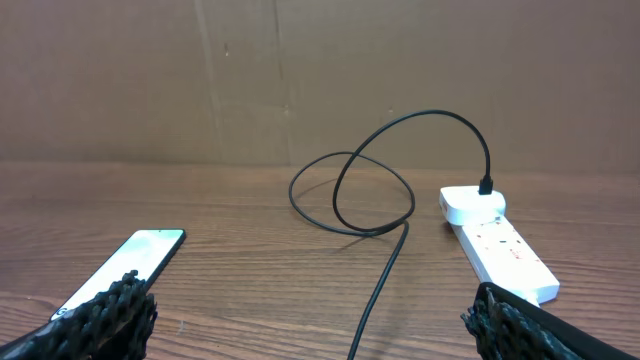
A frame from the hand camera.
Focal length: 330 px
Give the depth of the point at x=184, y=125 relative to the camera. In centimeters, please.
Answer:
about 66.6 cm
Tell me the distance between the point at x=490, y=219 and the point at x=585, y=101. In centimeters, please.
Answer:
about 31.2 cm
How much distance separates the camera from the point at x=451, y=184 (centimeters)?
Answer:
about 54.8 cm
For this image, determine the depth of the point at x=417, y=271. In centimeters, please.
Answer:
about 36.5 cm
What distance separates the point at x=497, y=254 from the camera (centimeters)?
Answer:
about 34.7 cm
